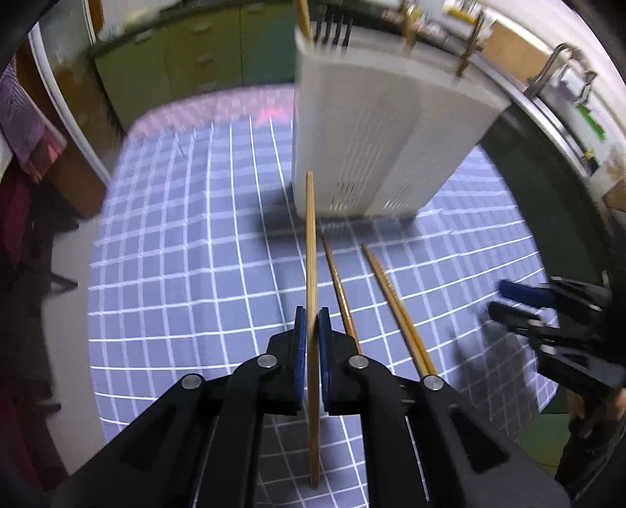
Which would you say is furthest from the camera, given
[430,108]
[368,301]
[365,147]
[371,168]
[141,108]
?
[141,108]

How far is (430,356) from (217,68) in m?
1.723

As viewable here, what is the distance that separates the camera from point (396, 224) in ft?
0.774

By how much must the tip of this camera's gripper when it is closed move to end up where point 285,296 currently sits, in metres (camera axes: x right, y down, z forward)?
(-0.021, -0.001, 0.066)

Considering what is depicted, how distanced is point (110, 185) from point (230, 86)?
60.08 inches

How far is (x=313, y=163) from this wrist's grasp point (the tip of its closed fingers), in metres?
0.097

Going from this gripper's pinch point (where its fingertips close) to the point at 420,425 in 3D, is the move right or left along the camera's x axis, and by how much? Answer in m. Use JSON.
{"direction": "right", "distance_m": 0.035}

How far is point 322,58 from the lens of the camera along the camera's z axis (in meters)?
0.078

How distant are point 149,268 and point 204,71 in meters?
1.549

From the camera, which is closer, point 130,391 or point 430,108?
point 430,108

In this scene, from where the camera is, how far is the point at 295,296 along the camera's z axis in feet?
0.650

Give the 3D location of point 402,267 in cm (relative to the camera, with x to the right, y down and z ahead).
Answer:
(8.7, 1.1, 21.8)

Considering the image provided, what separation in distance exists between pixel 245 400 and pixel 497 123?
86.9 cm

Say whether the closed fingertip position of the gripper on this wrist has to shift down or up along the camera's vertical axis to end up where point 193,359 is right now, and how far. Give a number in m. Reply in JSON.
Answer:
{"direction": "down", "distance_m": 0.050}

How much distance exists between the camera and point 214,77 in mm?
1156

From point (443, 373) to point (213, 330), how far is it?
20.8 centimetres

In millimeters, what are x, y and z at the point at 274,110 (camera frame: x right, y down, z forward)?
(-52, -207, 295)

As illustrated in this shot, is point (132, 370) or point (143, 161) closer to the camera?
point (132, 370)

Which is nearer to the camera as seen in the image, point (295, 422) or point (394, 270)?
point (295, 422)

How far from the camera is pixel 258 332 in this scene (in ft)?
0.602

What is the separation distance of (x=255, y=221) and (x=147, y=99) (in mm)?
1578

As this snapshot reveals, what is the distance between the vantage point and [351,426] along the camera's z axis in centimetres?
15.8

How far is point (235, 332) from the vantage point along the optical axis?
181 millimetres

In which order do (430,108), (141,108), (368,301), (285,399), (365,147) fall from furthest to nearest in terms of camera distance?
(141,108) > (368,301) > (365,147) > (430,108) > (285,399)

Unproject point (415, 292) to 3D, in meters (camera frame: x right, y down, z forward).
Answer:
(0.098, 0.035, 0.210)

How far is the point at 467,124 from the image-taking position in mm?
114

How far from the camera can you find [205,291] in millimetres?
191
